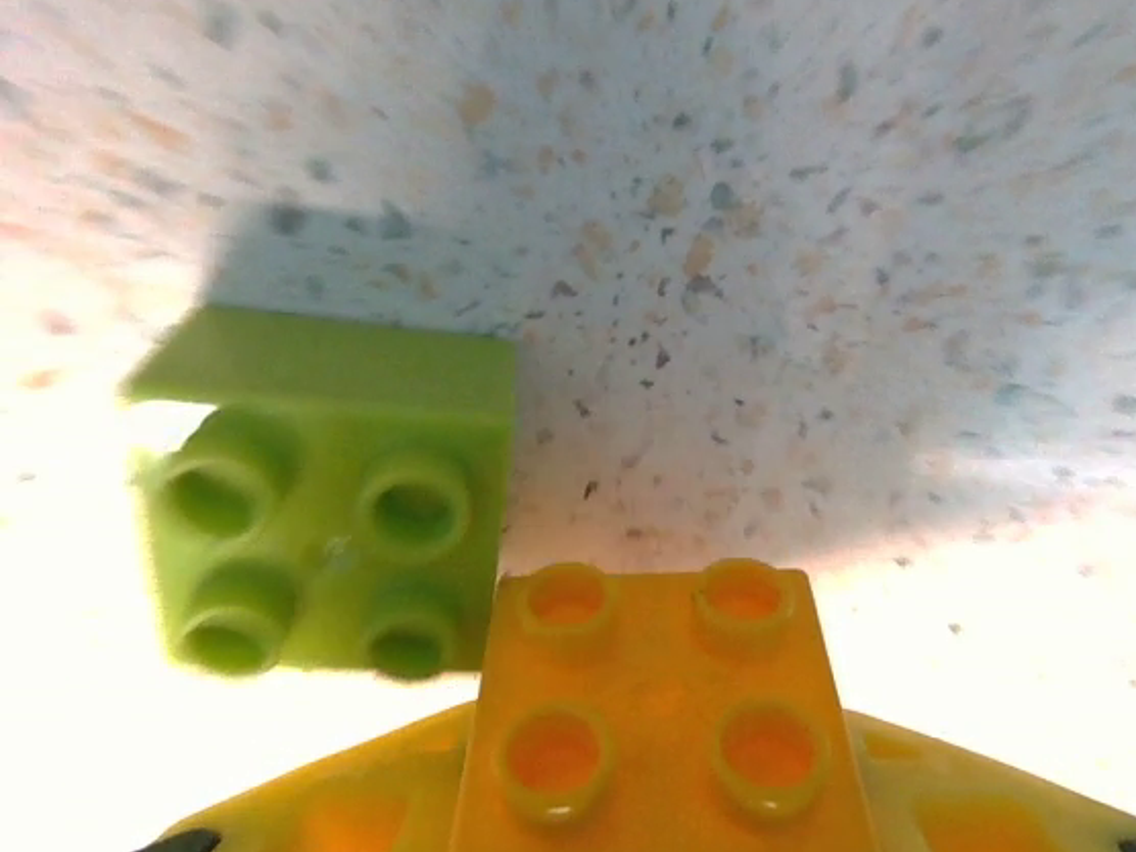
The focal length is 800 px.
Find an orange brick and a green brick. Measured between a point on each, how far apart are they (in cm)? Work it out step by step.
Orange brick: pixel (665, 726), depth: about 6.5 cm
Green brick: pixel (327, 501), depth: about 7.1 cm
Gap across the image: about 3.5 cm
Depth gap = 7.1 - 6.5 = 0.6 cm
Total distance = sqrt(gap across the image^2 + depth gap^2) = sqrt(3.5^2 + 0.6^2) = 3.6 cm
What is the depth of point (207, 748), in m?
0.110
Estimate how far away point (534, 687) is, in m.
0.067
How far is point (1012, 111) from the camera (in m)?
0.081
